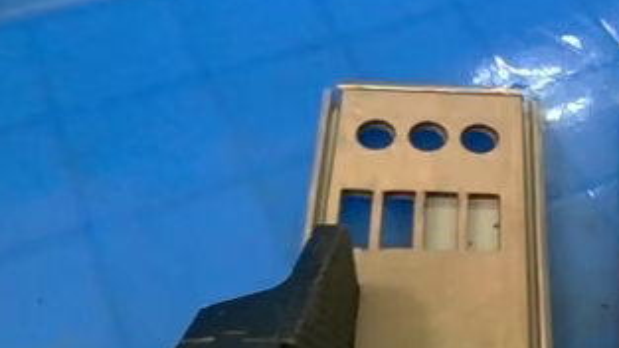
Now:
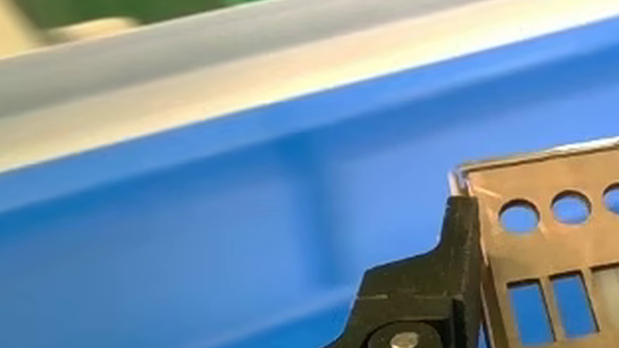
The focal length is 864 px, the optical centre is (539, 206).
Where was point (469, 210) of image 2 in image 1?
on the gripper
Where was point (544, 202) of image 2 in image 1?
moved
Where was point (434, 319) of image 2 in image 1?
on the gripper
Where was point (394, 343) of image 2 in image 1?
on the gripper
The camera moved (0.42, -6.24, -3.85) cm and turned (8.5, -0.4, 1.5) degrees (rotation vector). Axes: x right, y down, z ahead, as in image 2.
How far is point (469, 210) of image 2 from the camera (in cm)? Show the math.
Match in image 1: it moves with the camera, so can't triangulate
Estimated depth: about 15.9 cm
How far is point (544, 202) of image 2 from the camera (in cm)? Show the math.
Match in image 1: it moved, so can't triangulate
Estimated depth: about 18.4 cm
